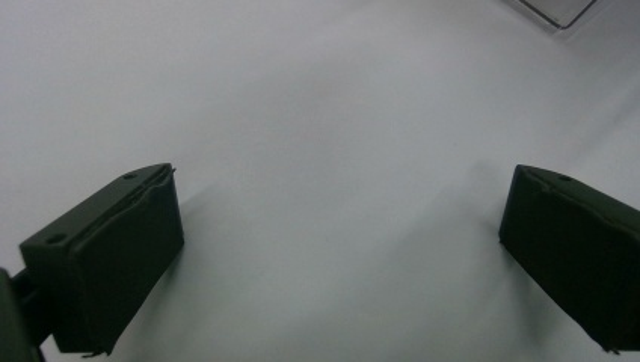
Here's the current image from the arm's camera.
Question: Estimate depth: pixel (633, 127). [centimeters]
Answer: Maybe 13.2cm.

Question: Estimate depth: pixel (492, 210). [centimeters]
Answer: Maybe 10.4cm.

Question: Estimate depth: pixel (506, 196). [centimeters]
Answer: Maybe 10.9cm.

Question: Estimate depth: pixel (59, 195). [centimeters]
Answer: Maybe 12.1cm.

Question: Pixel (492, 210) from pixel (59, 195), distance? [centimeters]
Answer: About 15.4cm apart.

